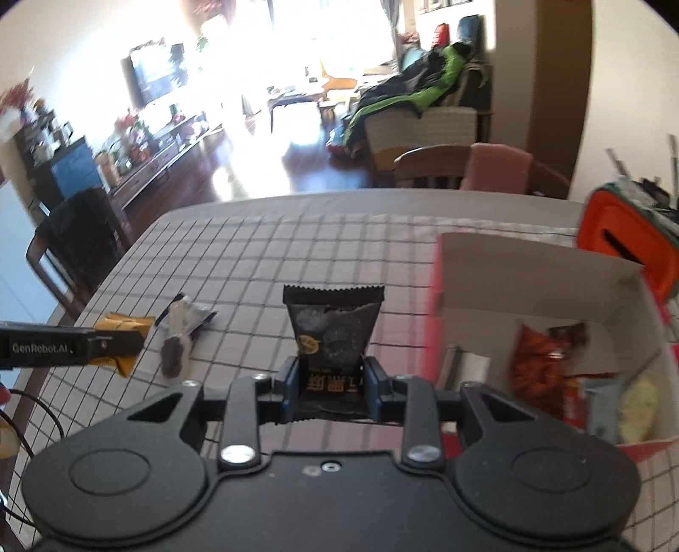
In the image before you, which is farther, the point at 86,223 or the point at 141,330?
the point at 86,223

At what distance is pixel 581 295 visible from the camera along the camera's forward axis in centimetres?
29.6

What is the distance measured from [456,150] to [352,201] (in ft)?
1.078

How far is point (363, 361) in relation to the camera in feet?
0.415

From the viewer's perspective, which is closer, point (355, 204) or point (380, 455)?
point (380, 455)

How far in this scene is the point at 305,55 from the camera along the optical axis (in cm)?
343.4

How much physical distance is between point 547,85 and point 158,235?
88.69 inches

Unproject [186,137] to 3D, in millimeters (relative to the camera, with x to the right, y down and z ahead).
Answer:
(-1673, -1733, 3020)

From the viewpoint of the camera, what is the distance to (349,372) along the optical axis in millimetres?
127

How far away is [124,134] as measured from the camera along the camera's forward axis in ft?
7.529

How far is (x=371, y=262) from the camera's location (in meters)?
0.446

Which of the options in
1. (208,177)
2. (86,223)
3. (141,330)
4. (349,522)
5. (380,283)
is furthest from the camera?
(208,177)

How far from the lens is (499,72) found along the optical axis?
139.1 cm

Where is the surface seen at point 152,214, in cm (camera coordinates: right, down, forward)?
(-153.9, -64.5, 232.2)

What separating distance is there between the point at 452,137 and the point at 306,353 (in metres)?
1.918

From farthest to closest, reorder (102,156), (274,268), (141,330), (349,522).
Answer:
(102,156) > (274,268) > (141,330) > (349,522)

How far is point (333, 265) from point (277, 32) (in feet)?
15.079

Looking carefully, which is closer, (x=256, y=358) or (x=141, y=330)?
(x=141, y=330)

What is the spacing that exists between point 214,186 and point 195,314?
254.0cm

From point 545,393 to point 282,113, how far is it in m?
3.877

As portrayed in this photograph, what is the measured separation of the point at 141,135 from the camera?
242.5 centimetres

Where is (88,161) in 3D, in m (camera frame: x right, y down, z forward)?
(-1.785, -0.937, 1.634)

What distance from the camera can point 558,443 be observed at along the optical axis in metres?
0.051
